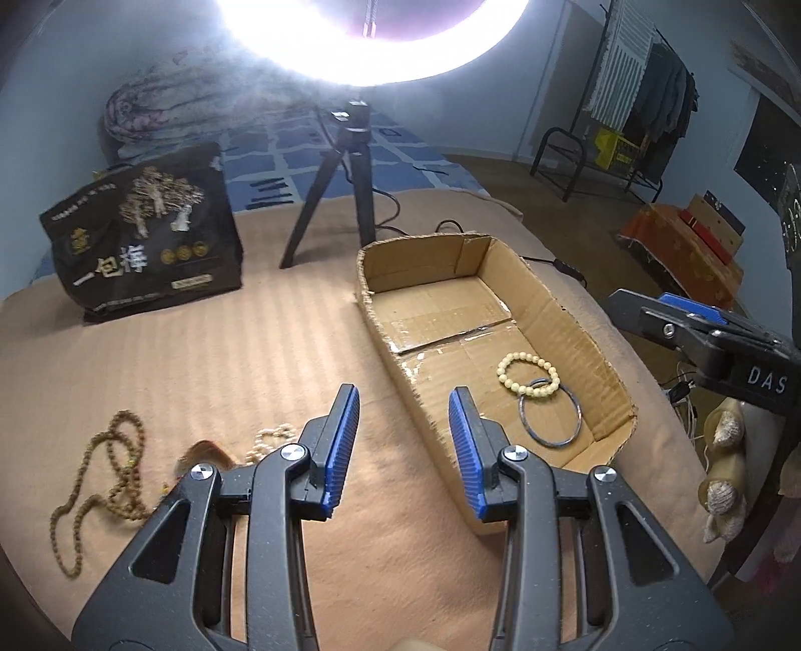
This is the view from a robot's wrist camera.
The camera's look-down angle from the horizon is 49 degrees.
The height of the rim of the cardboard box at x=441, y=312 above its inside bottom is 5.9 cm.
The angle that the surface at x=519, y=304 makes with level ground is 81 degrees.
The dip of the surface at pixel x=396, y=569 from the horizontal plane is 0 degrees.
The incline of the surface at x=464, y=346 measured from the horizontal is 5 degrees.
